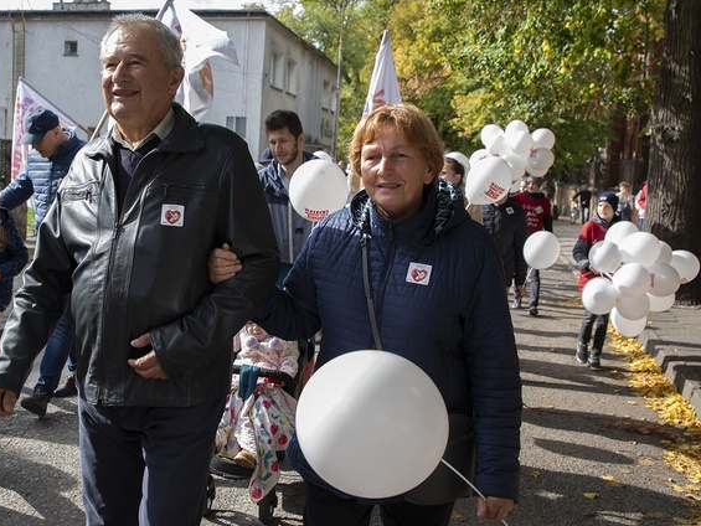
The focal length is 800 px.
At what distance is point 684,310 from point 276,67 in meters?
28.3

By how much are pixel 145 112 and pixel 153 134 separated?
0.24 ft

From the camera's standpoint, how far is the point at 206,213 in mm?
2513

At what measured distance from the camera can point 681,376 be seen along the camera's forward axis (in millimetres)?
7676

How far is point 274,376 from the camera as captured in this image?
424cm

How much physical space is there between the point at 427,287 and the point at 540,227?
907 centimetres

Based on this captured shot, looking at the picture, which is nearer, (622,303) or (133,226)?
(133,226)

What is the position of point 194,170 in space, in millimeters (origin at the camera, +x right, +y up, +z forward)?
(-500, 295, 2532)

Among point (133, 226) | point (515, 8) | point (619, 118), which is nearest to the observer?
point (133, 226)

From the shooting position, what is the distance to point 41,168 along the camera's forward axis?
5.69m

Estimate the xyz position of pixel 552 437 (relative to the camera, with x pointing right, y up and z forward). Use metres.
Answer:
(1.52, -1.32, 6.03)

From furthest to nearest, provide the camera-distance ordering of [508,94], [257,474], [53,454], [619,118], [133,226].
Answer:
[619,118] → [508,94] → [53,454] → [257,474] → [133,226]

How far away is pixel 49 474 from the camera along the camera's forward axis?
4644mm

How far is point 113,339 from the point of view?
2458 millimetres

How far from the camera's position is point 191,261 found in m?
2.49

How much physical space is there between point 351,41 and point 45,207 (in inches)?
1897

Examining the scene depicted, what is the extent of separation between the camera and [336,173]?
205 inches

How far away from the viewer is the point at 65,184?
8.88 feet

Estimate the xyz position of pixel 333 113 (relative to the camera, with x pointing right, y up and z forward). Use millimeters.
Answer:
(-1169, 9949, 53164)

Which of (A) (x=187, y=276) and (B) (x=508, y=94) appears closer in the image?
(A) (x=187, y=276)

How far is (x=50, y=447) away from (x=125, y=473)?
277cm

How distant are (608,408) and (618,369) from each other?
5.64ft

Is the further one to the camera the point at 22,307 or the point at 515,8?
the point at 515,8
